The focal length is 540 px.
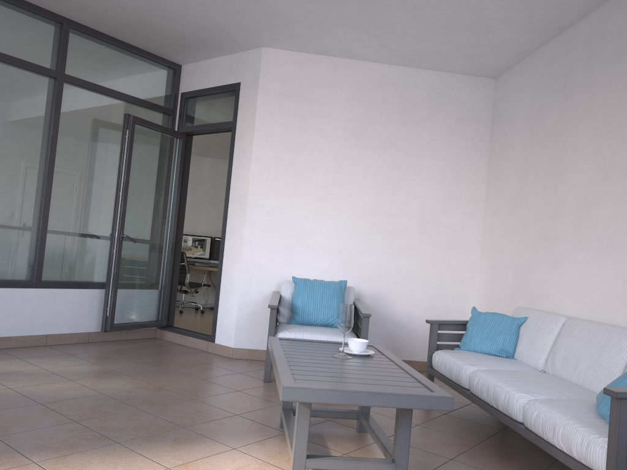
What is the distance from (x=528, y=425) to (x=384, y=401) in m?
0.92

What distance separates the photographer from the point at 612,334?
3004 millimetres

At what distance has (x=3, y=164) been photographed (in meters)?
4.48

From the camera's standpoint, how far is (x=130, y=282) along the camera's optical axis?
5174 mm

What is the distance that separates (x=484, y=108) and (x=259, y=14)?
7.77 feet

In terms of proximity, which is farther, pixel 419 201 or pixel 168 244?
pixel 168 244

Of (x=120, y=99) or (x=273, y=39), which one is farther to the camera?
(x=120, y=99)

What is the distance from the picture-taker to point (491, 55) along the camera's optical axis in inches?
188

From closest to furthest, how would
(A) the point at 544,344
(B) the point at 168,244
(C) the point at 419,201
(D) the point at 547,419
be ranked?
(D) the point at 547,419, (A) the point at 544,344, (C) the point at 419,201, (B) the point at 168,244

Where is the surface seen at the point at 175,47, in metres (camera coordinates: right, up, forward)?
(-1.34, 1.83, 5.29)

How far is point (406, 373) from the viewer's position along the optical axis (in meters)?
2.66

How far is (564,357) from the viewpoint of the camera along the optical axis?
129 inches

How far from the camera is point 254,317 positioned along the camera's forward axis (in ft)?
16.4

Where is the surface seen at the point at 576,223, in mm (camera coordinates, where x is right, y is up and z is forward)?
(1833, 83, 3786)

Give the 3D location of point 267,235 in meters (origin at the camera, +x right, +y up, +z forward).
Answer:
(-0.43, -0.01, 5.02)

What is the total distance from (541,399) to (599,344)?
63 cm

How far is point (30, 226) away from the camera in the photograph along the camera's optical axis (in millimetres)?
4672

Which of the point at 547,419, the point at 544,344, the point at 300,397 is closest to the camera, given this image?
the point at 300,397

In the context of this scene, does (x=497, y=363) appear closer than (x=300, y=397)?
No

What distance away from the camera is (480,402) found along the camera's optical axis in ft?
10.4

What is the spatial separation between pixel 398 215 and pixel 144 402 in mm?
2872

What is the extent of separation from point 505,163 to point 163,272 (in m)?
3.50

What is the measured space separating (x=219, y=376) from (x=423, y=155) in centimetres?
277
